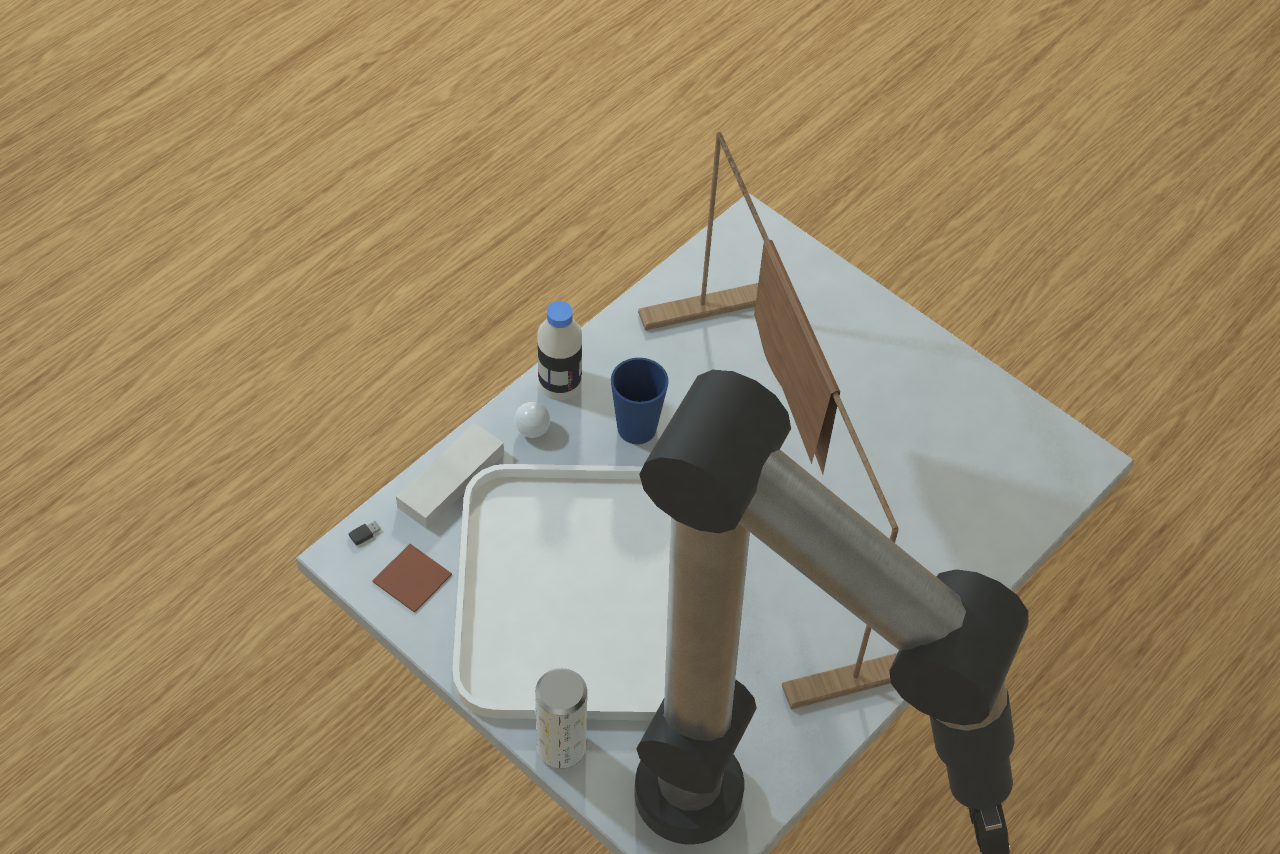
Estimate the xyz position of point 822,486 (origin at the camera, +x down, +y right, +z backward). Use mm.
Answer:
(47, 144, -1476)

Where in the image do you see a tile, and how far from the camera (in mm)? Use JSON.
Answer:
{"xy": [412, 578], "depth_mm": 2113}

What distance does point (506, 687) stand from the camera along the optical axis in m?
2.037

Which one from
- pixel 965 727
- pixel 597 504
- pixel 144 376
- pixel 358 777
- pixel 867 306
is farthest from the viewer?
pixel 144 376

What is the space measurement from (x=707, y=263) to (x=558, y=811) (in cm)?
89.1

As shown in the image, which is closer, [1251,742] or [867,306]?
[867,306]

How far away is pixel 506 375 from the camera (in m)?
3.156

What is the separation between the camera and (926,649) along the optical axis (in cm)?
150.0

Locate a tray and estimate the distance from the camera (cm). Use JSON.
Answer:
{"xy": [561, 589], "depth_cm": 211.1}

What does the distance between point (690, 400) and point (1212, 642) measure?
1.717 metres

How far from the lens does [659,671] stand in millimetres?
2055

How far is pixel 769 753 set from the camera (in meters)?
2.006

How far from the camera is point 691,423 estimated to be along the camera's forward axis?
1.430 m

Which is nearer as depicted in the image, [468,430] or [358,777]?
[468,430]

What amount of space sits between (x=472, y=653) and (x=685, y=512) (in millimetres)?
666

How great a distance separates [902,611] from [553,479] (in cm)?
77.7

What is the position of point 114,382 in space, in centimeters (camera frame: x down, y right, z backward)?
(-7.4, -87.9, -312.0)

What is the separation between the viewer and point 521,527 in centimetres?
215.7

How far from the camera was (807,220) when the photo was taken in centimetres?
338.1
